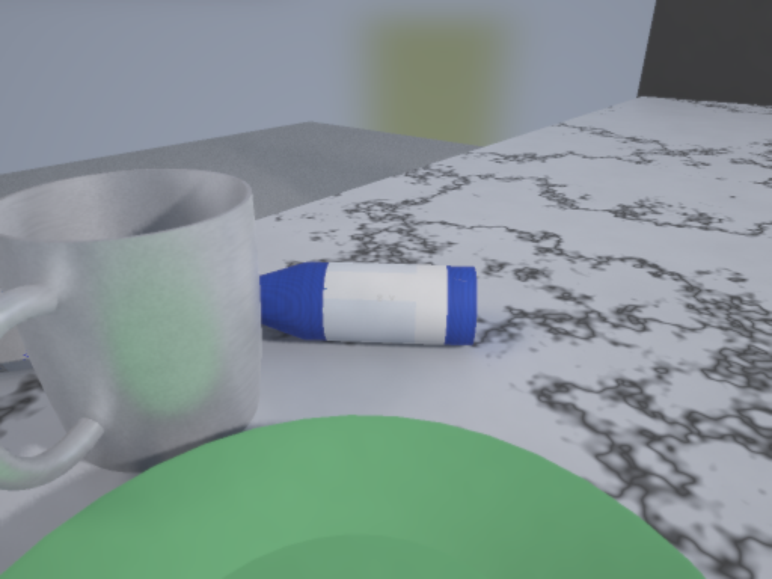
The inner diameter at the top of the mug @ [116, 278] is 9 centimeters.
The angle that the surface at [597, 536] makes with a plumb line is 75 degrees.
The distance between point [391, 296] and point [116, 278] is 13 centimeters.
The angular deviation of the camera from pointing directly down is 64 degrees.
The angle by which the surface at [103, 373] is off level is 86 degrees.
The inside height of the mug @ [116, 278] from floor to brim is 9 centimeters.
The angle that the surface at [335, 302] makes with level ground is 63 degrees.
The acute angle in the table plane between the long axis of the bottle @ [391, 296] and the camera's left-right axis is 3 degrees.
